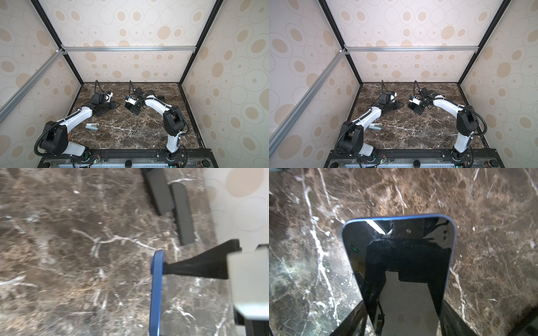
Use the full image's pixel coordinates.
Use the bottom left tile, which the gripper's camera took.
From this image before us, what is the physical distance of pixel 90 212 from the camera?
278 millimetres

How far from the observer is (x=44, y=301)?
0.199 m

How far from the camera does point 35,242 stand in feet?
0.672

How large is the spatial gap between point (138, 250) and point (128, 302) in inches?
3.86

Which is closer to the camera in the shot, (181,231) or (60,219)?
(60,219)

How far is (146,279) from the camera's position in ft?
1.149

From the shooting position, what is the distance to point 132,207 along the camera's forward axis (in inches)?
14.15

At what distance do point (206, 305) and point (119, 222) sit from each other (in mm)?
352

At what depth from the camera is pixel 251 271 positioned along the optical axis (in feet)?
0.357

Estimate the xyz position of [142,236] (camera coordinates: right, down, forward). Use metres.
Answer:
(0.013, -0.028, 0.368)

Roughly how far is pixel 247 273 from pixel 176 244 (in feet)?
1.163

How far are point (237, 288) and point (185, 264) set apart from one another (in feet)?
0.323

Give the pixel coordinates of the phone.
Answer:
(155,297)

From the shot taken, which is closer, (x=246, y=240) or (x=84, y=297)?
(x=84, y=297)

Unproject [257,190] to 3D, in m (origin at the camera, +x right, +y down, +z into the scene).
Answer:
(0.387, -0.183, 0.662)

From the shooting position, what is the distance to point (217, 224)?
732 millimetres

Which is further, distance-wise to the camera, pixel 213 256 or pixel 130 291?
pixel 130 291

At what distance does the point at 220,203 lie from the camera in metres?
0.724
